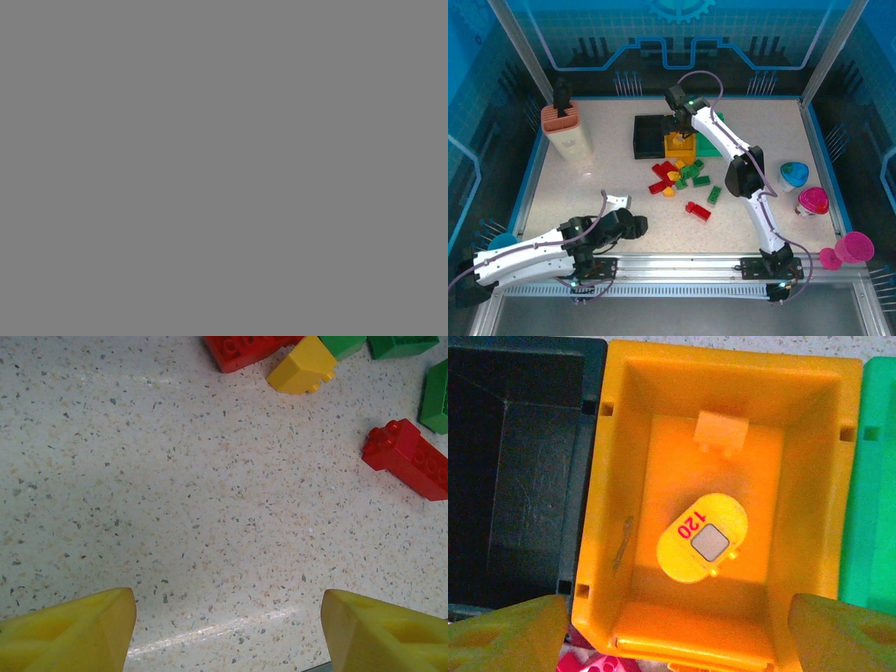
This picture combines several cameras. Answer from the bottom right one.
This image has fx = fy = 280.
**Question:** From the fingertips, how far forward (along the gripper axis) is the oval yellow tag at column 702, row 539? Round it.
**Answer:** 0.08m ahead.

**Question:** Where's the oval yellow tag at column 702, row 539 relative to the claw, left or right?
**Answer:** Right, as far as I can tell.

